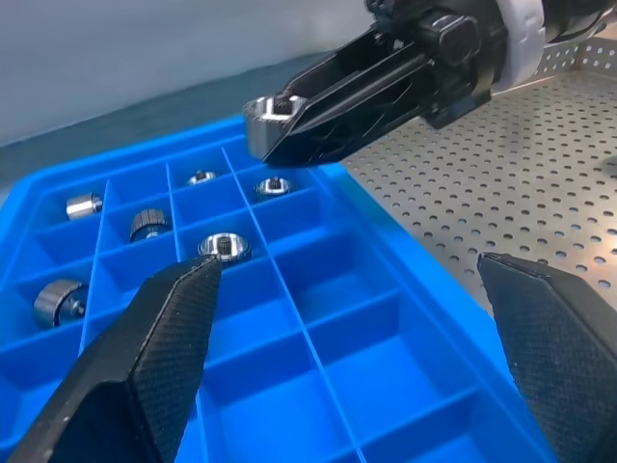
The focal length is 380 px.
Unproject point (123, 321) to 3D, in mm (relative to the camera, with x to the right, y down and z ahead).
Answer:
(-33, 16, 67)

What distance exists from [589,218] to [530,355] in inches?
9.80

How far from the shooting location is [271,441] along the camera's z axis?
0.545 feet

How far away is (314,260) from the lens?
0.226 meters

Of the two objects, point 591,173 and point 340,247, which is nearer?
point 340,247

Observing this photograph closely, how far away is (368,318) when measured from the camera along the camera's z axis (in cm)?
18.4

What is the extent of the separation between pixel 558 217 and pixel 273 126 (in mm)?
241

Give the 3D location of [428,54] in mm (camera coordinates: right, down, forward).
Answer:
(45, -68, 142)

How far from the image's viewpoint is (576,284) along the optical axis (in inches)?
2.89

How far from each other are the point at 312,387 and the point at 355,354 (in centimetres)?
2.7

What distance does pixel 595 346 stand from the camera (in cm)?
6.1

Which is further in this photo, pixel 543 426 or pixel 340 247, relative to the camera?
pixel 340 247

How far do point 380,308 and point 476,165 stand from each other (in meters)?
0.222

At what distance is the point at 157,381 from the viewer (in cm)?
6.5

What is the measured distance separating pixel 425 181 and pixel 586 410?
28.9 centimetres

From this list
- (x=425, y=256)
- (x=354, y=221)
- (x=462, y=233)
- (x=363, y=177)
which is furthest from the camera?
(x=363, y=177)

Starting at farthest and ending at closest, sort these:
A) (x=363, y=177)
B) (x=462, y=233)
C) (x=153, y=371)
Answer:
1. (x=363, y=177)
2. (x=462, y=233)
3. (x=153, y=371)

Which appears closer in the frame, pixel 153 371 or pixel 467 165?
pixel 153 371

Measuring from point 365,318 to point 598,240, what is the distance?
0.188m

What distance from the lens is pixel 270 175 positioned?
29.7 cm

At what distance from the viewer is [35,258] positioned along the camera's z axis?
0.793 feet

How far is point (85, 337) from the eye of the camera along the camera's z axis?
6.98 inches

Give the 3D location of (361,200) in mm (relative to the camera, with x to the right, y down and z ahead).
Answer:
(30, -19, 222)
